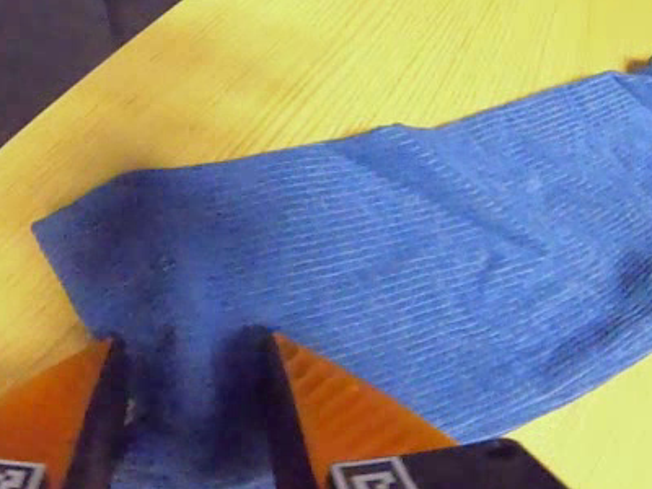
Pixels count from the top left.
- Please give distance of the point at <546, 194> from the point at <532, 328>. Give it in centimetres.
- Roughly 6.7 centimeters
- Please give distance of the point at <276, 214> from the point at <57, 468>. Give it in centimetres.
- Roughly 12.1 centimeters
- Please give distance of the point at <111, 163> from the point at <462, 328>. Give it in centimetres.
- Roughly 14.4 centimeters
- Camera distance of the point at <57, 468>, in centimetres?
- Roughly 7.6 centimeters
